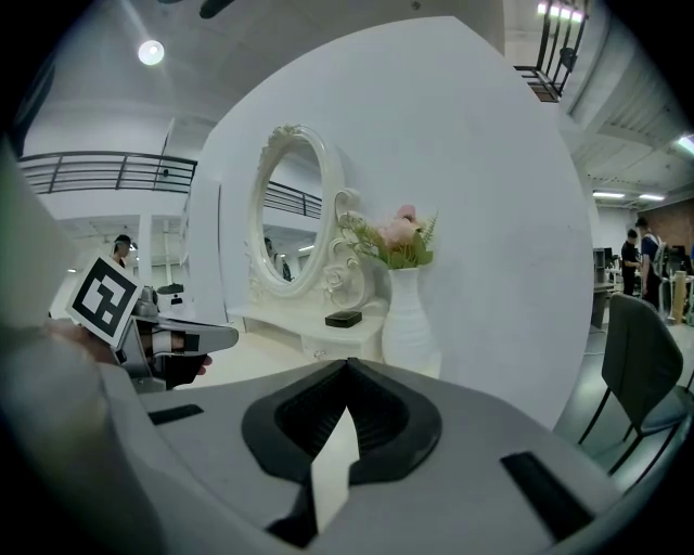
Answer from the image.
Guess how far the point at (439, 146) is from the lens. Measure in millimetres. Leave out the unit.
311

what is distance of the point at (457, 141) to the camera
Measure in millimetres. Leave out the unit.
287

Which is farther away in this picture, the point at (428, 288) or the point at (206, 271)?
point at (206, 271)

Estimate the camera's range to the point at (384, 350). Measure in millimetres. Leave out the unit.
302

